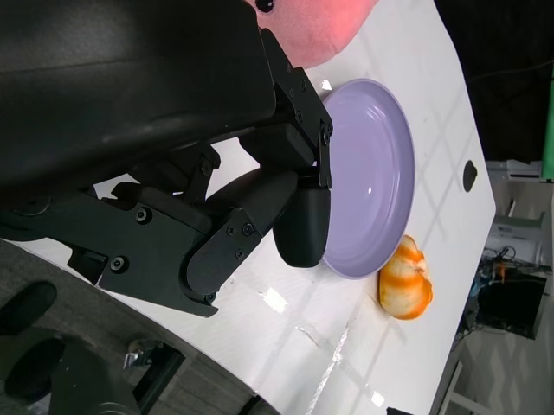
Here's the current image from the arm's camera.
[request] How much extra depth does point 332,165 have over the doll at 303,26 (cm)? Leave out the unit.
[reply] 15.4
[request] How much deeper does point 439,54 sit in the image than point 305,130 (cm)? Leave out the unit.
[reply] 37.9
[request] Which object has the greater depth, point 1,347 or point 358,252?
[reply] point 1,347
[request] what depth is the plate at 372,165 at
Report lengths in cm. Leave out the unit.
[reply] 38.7
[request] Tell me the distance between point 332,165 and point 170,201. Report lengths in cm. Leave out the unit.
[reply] 27.0
